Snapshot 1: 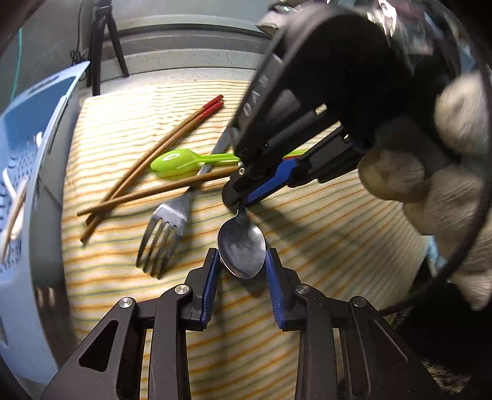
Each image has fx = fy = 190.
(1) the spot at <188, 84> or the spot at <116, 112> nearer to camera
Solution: spot at <116, 112>
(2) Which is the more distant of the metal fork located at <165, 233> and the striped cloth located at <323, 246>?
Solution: striped cloth
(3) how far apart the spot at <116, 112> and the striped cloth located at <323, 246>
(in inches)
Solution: 10.5
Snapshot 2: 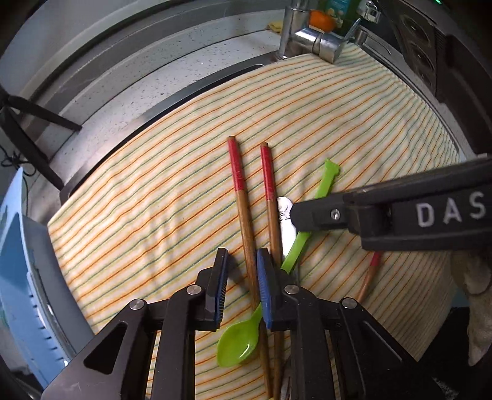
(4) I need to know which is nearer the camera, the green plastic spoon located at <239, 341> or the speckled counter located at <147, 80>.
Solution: green plastic spoon
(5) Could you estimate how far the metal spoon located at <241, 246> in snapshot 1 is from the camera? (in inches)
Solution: 4.8
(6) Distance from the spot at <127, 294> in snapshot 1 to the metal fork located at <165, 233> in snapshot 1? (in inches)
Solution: 1.9
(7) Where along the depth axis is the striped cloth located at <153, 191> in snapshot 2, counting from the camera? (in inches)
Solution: 5.4
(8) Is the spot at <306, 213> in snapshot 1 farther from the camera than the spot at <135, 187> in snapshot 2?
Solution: Yes
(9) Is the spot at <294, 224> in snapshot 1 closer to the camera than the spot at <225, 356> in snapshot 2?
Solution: No
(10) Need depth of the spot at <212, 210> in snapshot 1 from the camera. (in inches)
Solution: 5.7
